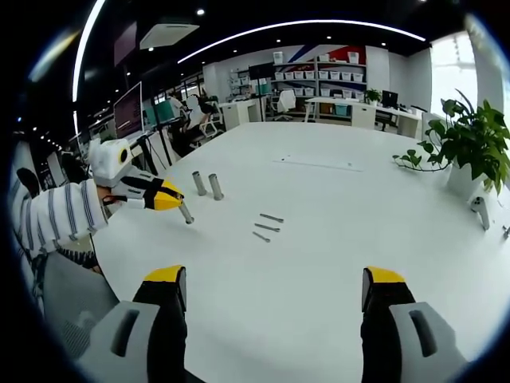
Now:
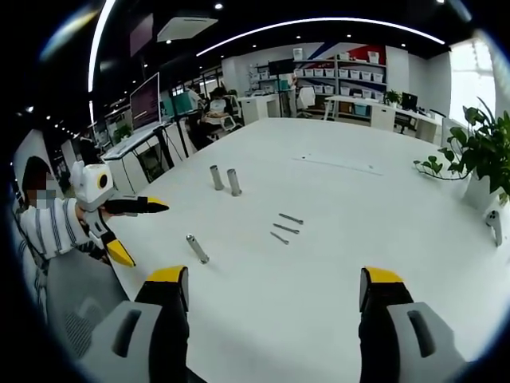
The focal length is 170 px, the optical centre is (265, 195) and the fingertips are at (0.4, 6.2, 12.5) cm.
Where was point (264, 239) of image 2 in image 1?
[247, 239]
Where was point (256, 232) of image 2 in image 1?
[238, 234]
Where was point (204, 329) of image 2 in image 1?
[200, 331]
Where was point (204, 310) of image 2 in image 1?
[198, 312]
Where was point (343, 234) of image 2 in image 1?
[323, 230]
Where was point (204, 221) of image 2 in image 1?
[188, 226]
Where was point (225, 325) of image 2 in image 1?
[218, 326]
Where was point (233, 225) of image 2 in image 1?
[217, 228]
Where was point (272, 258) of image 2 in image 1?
[254, 257]
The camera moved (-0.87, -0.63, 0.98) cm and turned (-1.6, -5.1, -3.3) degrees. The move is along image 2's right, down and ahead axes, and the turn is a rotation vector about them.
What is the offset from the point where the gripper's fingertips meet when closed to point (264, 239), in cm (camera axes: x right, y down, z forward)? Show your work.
Same point in image 1: (247, 239)
Lens distortion: small
With the camera's turn undone = (247, 239) rotated by (1.6, 5.1, 3.3) degrees = (260, 233)
Shift in y = 233 - 239 = -6 px, too small to triangulate
Depth ≈ 28.9 cm
Right of the camera = (x - centre x) × depth / focal length = (264 - 265) × 28.9 / 170 = -0.2 cm
Down from the camera = (y - centre y) × depth / focal length = (239 - 195) × 28.9 / 170 = 7.5 cm
Offset = (right, down, depth) - fingertips = (-0.2, 7.5, 28.9) - (0.4, 6.2, 12.5) = (-0.6, 1.3, 16.4) cm
Would closing now pinch that exact spot? no
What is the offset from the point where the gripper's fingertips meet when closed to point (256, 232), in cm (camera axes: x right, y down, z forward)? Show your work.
Same point in image 1: (238, 234)
Lens distortion: small
With the camera's turn undone = (238, 234) rotated by (1.6, 5.1, 3.3) degrees = (251, 227)
Shift in x = 251 - 256 = -5 px, too small to triangulate
Depth ≈ 30.4 cm
Right of the camera ≈ -1.8 cm
Down from the camera ≈ 6.8 cm
Offset = (right, down, depth) - fingertips = (-1.8, 6.8, 30.4) - (0.4, 6.2, 12.5) = (-2.2, 0.6, 17.9) cm
Would closing now pinch that exact spot? no
